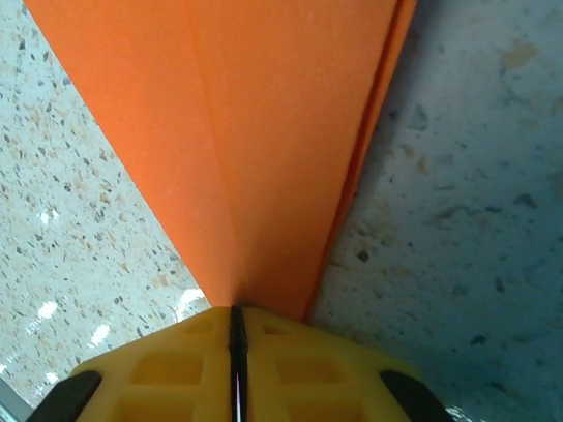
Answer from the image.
1. The orange paper sheet at pixel 242,81 — how much sideways and how much up or down to line up, in cm? Roughly is fine.
0 centimeters to the right and 6 centimeters up
